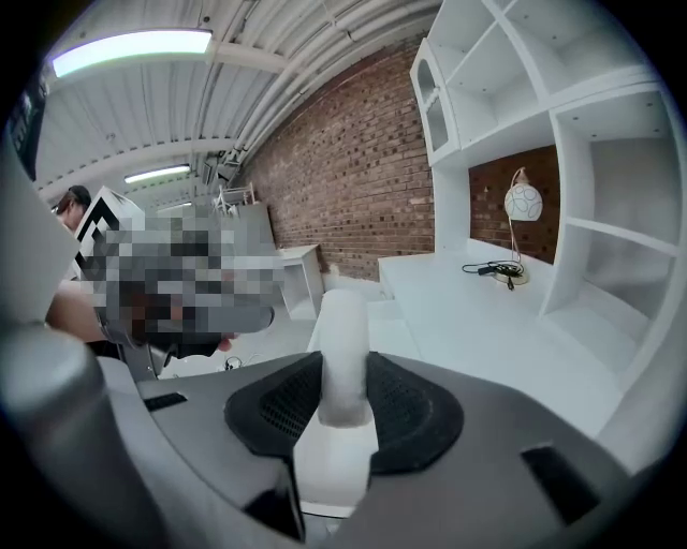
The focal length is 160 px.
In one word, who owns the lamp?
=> Unknown
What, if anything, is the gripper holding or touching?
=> The gripper doesn't appear to be holding any object.
How far away from the viewer does pixel (412, 346) sit? (Unit: cm) Roughly is fine.
=> Estimated at 46 centimeters.
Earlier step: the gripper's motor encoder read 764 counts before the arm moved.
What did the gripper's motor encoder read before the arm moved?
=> 764 counts
Are the camera and pixel (474, 241) separated by more than 40 centimeters? Return a boolean.
=> true
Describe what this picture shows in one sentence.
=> A fisheye view over a gripper shows a room with a brick wall, a white desk with shelves and a lamp, and a partly pixelated area on the left.
Would you say the spot located at (346, 349) lies more than 4 centimeters from where the camera is? Return a boolean.
=> true
